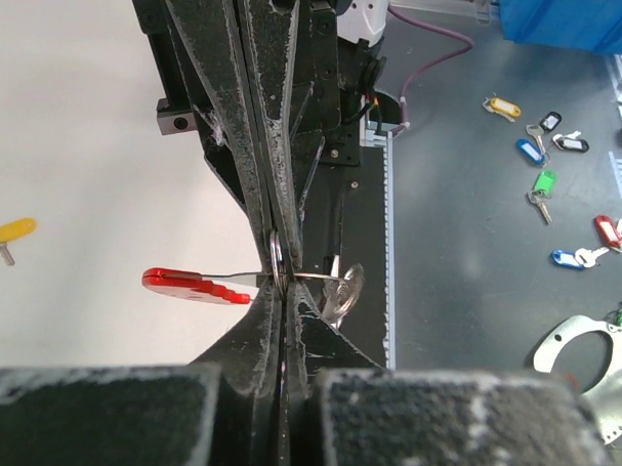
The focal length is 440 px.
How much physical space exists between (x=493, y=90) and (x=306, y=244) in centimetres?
41.1

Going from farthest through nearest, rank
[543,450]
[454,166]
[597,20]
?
1. [597,20]
2. [454,166]
3. [543,450]

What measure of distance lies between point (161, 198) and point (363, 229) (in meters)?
0.27

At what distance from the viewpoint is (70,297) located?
49.5 centimetres

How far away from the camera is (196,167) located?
0.59m

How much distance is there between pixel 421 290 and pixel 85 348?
0.40m

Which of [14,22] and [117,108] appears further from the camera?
[14,22]

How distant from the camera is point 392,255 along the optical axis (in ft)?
1.85

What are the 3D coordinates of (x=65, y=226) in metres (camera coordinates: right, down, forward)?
(-0.307, -0.008, 0.531)

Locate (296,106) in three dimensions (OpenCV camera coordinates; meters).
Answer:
(-0.005, -0.047, 0.162)

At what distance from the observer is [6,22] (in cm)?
66.6

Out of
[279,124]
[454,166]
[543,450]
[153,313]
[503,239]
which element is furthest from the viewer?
[454,166]

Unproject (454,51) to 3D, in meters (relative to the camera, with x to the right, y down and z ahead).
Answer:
(0.238, -0.302, 0.743)

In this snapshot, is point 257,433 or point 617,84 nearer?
point 257,433

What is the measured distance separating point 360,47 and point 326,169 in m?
0.16

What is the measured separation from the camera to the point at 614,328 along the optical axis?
0.55m

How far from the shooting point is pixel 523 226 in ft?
1.99

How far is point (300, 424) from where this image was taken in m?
0.05

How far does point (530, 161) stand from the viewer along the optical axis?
2.157 ft

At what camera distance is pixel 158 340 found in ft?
1.60

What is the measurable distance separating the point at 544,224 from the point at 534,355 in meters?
0.19

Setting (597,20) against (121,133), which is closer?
(121,133)

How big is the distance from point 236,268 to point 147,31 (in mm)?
400
